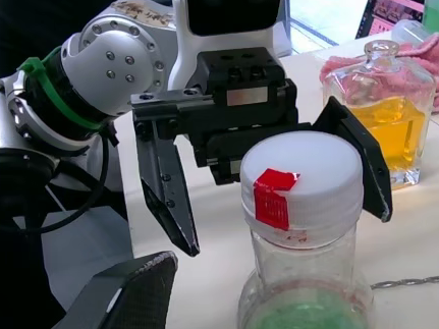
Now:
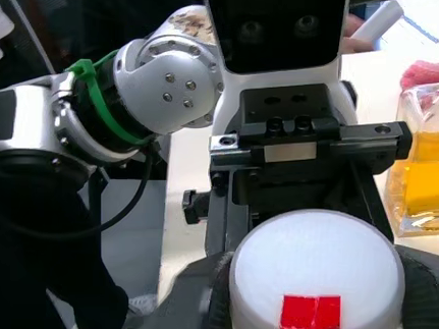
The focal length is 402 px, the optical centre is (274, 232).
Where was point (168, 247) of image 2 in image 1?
[137, 238]
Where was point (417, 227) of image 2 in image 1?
hidden
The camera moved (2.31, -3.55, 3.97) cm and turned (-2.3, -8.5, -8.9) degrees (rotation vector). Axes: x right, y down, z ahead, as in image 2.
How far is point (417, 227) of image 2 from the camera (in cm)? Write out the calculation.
Match in image 1: hidden, so can't triangulate
Estimated depth ~ 34.2 cm
